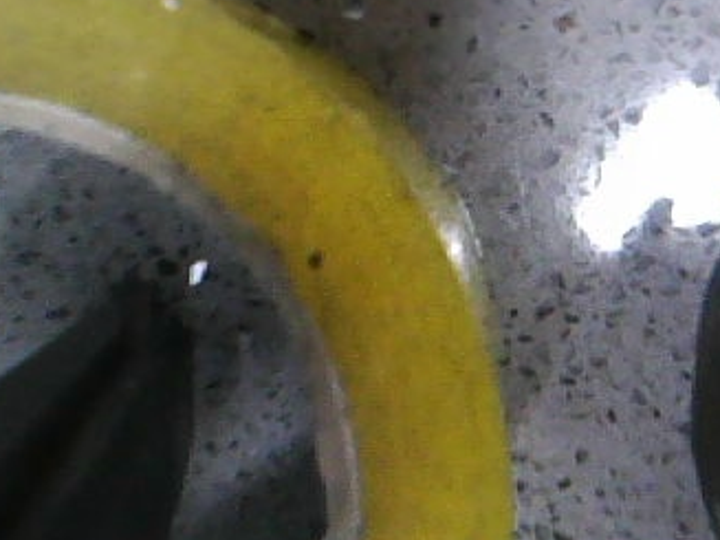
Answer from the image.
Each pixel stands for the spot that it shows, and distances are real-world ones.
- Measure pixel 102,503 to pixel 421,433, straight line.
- 2.9 cm
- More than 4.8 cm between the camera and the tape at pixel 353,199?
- yes
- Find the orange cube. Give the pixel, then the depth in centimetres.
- not in frame
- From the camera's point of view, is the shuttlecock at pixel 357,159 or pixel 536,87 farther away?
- shuttlecock not found
